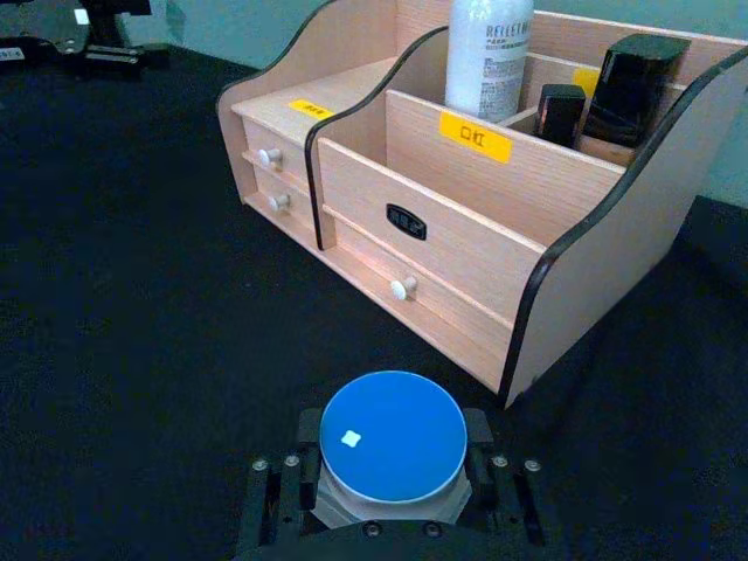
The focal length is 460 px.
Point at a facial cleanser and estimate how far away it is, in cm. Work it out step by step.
Location: (490, 53)
Edge pixels: (448, 57), (524, 62)
Apparent size = √((524 - 448)² + (62 - 57)²) = 76 px
Physical size ≈ 4.2 cm
Distance = focal length × physical size / apparent size = 460 × 4.2 / 76 = 25.4 cm
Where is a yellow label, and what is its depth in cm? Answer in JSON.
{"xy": [476, 137], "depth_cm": 25.5}
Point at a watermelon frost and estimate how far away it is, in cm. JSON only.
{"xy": [392, 436], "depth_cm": 14.4}
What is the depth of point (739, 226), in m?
0.337
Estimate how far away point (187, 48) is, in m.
0.790
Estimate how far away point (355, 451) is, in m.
0.141
